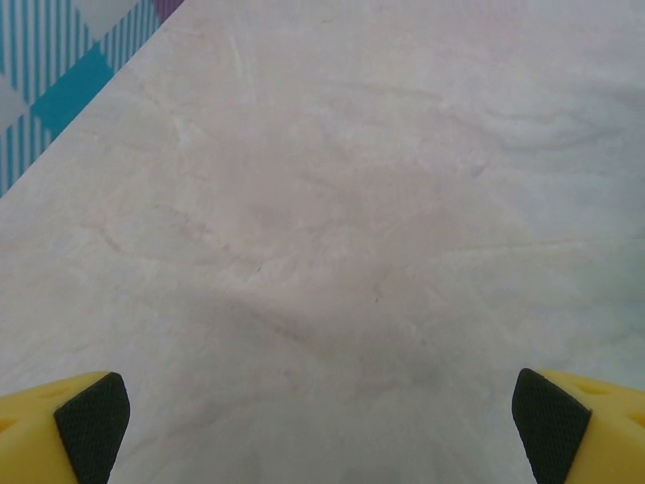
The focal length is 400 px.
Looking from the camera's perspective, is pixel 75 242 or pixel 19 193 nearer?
pixel 75 242

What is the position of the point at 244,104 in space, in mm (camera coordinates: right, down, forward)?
(-46, -89, 252)

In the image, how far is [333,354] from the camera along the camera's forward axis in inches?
6.34

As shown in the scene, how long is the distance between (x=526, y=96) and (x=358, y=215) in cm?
13.3

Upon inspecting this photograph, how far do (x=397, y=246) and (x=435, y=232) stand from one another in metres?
0.020

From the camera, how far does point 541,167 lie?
204 mm

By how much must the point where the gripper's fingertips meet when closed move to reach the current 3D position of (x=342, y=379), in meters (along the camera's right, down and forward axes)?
(0.009, 0.018, 0.062)

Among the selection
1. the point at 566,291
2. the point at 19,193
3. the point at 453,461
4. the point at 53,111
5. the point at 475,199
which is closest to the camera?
the point at 453,461

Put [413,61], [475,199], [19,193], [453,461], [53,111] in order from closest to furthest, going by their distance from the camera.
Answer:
1. [453,461]
2. [475,199]
3. [19,193]
4. [413,61]
5. [53,111]

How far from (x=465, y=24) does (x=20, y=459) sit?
326 mm

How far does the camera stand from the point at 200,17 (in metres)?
0.317

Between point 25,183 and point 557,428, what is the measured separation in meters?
0.278

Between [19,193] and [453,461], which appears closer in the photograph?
[453,461]

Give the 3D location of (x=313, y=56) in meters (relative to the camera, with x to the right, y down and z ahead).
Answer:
(-0.002, -0.129, 0.274)

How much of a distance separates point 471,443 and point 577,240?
0.344ft

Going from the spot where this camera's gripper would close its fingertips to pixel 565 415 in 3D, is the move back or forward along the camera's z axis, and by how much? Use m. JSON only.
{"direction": "back", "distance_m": 0.018}

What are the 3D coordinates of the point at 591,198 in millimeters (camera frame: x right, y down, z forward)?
(134, -22, 191)

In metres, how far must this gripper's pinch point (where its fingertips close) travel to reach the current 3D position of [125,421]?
0.047

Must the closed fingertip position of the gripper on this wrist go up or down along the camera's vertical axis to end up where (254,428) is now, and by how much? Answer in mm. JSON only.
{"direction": "down", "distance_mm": 34}

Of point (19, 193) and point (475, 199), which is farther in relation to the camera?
point (19, 193)

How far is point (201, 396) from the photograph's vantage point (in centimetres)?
15.6

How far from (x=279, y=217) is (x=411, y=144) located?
0.280 ft

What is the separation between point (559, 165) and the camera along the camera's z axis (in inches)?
8.00

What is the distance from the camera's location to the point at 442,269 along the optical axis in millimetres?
177

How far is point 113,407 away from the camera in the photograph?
0.087 m

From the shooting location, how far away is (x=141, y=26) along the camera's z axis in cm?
37.3

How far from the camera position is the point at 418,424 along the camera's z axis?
14.4 cm
